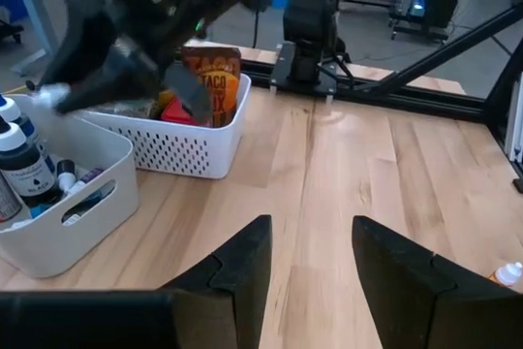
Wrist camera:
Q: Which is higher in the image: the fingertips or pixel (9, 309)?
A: the fingertips
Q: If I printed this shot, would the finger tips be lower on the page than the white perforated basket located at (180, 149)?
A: yes
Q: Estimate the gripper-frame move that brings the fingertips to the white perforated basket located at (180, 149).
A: 134 millimeters to the left, 40 millimeters down and 260 millimeters forward
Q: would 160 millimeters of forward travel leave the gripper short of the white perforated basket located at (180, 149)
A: yes
